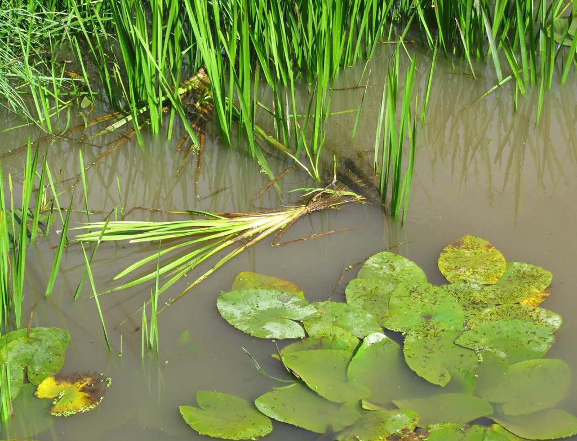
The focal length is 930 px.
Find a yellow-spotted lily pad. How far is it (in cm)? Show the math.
Pixel: (72, 392)
Edges: (36, 396), (109, 385)
Apparent size = √((109 − 36)² + (396 − 385)²) = 74 px
True size ≈ 18.0 cm
Distance from the camera = focal length × true size ÷ apparent size = 930 × 18.0 ÷ 74 = 226.2 cm
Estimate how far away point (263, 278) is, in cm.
258.3
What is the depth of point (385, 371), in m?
2.293
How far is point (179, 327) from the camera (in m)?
2.465
